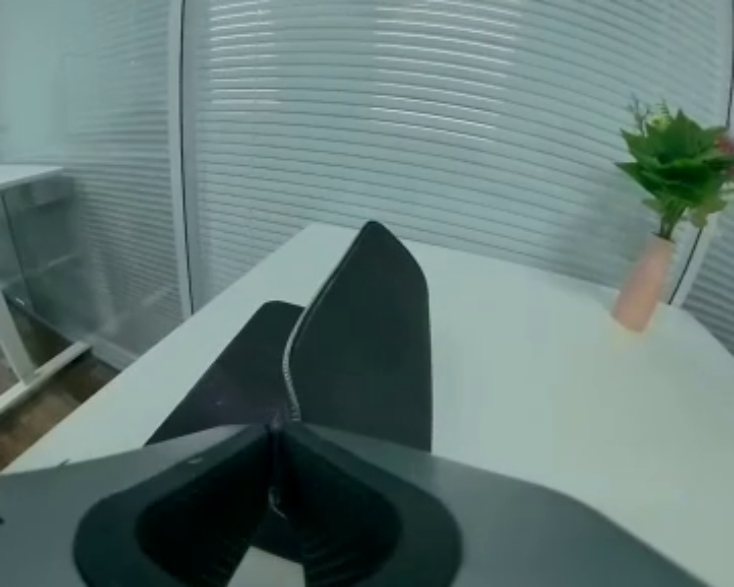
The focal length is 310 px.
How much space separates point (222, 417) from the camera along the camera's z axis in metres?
0.176

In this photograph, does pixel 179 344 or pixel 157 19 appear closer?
pixel 179 344

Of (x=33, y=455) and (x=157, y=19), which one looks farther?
(x=157, y=19)

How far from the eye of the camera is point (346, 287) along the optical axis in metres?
0.164

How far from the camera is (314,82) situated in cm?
49.4

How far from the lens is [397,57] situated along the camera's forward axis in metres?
0.463

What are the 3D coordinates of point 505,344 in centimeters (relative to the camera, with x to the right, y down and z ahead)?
(14.8, 5.4, 33.1)

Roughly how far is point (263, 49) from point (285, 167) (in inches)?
9.61

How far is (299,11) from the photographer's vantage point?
43.1 centimetres

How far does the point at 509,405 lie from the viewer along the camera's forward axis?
0.827 feet

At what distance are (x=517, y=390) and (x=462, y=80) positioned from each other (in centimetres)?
48.6

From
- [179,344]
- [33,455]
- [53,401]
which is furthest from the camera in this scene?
[53,401]

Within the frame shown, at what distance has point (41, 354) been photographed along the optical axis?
881mm

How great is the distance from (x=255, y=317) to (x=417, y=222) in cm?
40.4

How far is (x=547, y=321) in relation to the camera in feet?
1.287

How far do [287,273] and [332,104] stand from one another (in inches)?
13.97

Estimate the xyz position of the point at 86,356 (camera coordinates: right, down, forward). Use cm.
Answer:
(-119.1, 30.6, 97.4)

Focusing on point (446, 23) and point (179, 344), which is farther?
point (446, 23)

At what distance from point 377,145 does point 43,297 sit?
5.213 ft

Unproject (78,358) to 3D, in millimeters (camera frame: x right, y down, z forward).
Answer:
(-1211, 314, 943)

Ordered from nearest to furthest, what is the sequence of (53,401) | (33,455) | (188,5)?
1. (33,455)
2. (188,5)
3. (53,401)

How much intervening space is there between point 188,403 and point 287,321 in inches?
4.96

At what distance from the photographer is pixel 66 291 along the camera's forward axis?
0.877m
